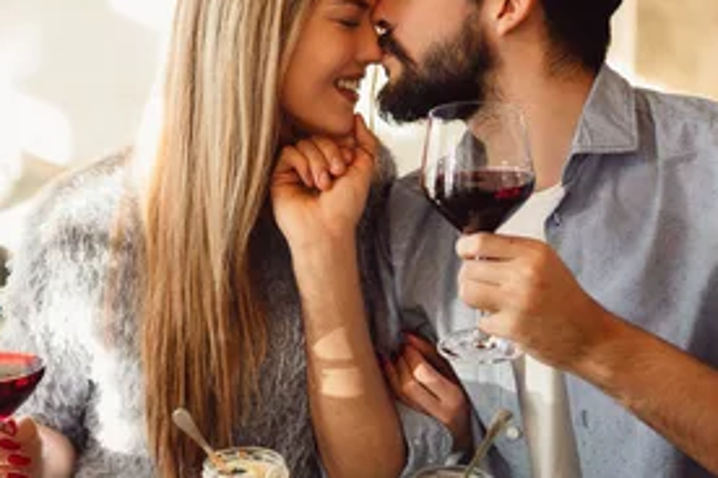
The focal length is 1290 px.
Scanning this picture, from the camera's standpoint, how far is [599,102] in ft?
5.65

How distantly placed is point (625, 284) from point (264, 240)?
52 centimetres

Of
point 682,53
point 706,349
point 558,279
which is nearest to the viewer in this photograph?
point 558,279

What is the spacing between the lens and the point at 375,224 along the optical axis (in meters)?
1.92

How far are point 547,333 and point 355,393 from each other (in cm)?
45

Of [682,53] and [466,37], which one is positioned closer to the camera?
[466,37]

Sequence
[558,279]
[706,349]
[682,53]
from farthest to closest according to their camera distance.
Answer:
[682,53]
[706,349]
[558,279]

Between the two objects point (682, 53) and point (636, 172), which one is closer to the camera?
point (636, 172)

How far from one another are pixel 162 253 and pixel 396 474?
44 centimetres

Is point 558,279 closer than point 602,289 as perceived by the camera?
Yes

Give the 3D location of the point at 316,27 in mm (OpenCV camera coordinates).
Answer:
(-60, -296, 1792)

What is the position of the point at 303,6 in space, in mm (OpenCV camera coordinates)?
(-77, -322, 1774)

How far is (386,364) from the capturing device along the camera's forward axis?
72.0 inches

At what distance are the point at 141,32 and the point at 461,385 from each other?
3.45 metres

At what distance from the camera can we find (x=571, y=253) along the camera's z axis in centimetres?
174

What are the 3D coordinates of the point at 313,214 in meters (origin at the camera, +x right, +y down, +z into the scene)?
(-0.06, -0.03, 1.73)

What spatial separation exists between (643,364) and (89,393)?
2.70 ft

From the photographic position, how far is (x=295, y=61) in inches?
70.8

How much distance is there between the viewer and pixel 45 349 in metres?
1.81

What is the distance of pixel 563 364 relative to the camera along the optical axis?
4.43 feet

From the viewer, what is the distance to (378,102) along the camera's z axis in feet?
6.36

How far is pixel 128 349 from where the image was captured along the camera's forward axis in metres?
1.79

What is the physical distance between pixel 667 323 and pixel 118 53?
143 inches
